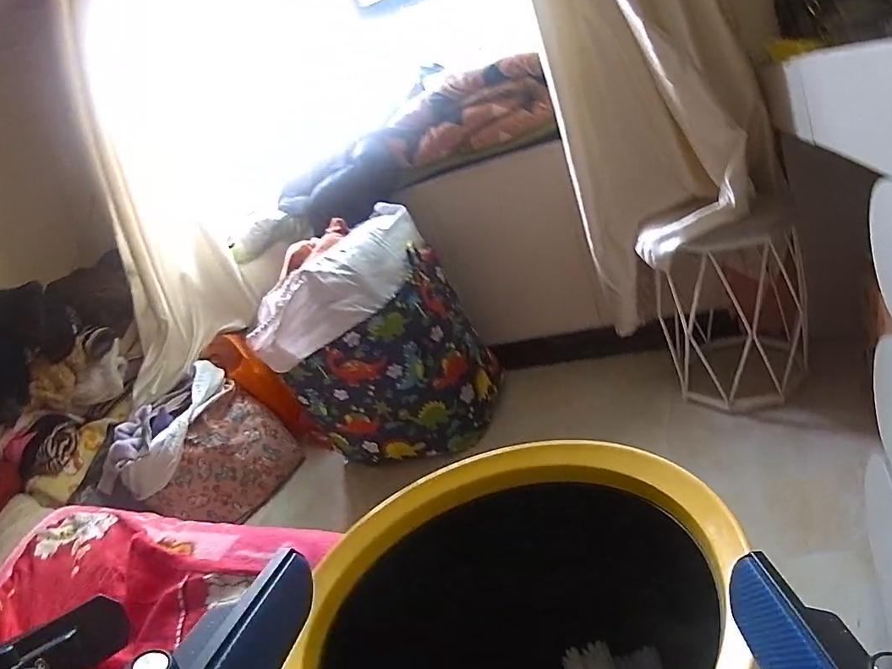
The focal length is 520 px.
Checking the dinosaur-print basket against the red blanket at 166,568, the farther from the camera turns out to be the dinosaur-print basket.
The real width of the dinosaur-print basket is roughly 50 centimeters.
